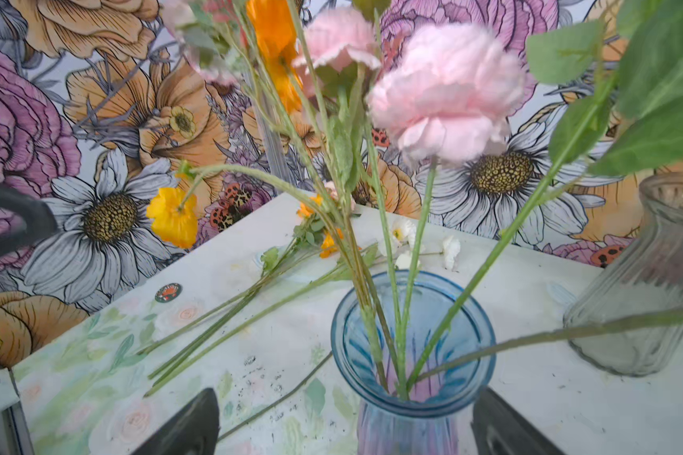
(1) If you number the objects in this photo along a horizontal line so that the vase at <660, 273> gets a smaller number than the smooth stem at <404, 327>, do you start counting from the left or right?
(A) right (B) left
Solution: (A)
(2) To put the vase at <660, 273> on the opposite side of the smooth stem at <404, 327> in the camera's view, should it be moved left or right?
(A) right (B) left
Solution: (B)
